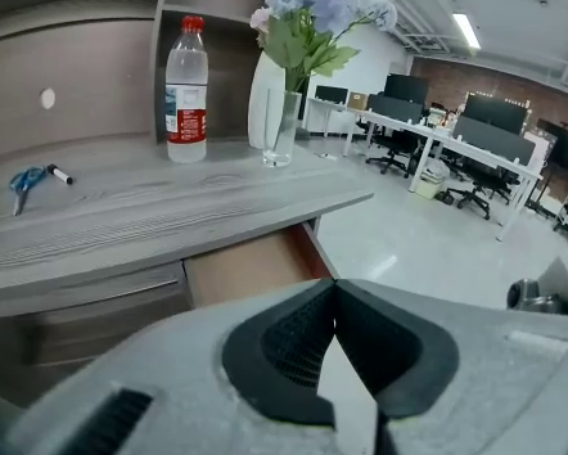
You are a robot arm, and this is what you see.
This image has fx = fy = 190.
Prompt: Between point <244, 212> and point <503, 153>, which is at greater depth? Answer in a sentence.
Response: My answer is point <503, 153>.

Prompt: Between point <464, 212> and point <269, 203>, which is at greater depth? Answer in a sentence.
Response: My answer is point <464, 212>.

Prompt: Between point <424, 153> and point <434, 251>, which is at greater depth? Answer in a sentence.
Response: My answer is point <424, 153>.

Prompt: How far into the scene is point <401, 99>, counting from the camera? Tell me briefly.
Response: Looks like 173 centimeters.

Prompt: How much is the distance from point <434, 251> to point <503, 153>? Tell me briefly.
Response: Around 120 centimeters, point to point.

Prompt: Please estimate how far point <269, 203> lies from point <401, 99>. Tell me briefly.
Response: ~257 centimeters

